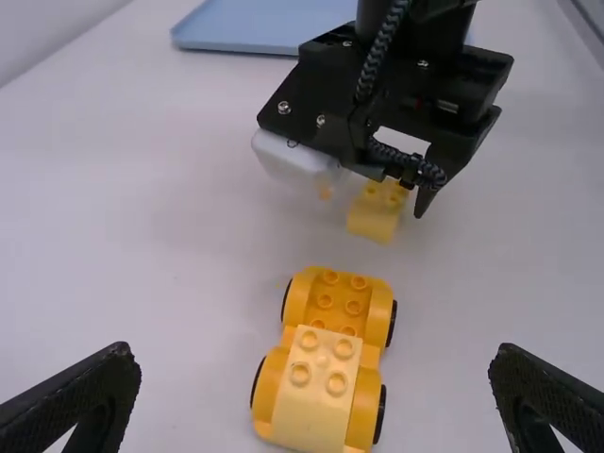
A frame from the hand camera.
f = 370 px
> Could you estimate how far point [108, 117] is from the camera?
About 0.365 m from the camera.
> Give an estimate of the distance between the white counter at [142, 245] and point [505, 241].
0.255 m or so.
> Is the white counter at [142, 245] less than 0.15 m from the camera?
nope
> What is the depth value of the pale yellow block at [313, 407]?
Somewhere near 0.153 m.
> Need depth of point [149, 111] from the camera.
Point [149, 111] sits about 0.371 m away.
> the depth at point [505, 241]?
Close to 0.258 m.
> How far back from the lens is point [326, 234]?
About 0.263 m.
